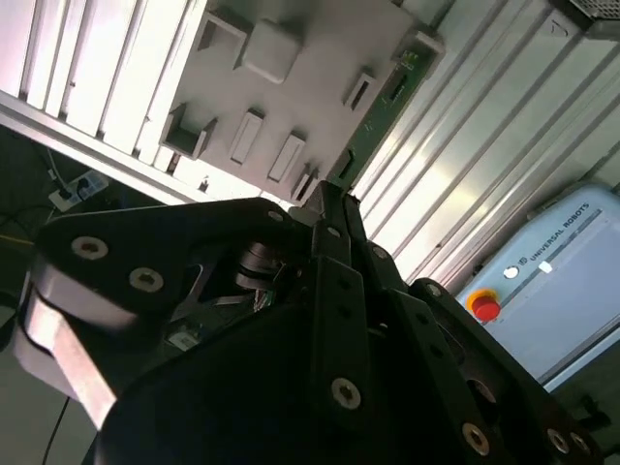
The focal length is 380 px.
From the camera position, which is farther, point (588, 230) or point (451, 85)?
point (588, 230)

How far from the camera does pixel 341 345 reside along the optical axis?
7.3cm

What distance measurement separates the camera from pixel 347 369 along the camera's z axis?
6.8 centimetres

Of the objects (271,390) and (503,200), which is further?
(503,200)

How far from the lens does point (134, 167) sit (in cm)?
42.5

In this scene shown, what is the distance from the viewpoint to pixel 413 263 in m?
0.488

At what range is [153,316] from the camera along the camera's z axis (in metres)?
0.067

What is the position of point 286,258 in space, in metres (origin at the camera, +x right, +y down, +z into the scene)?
(-0.006, 0.008, 0.112)

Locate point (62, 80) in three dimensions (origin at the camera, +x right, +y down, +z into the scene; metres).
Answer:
(-0.246, -0.150, 0.379)

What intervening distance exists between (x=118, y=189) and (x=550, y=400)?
142.4cm

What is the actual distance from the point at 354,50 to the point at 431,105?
97 millimetres

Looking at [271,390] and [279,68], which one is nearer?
[271,390]

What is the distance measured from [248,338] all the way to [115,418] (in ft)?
0.088

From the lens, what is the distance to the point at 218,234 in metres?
0.094

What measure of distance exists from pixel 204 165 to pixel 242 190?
5.0 centimetres

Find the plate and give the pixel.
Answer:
(320, 57)

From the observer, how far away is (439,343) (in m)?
0.087

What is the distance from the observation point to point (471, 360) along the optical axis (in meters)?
0.102
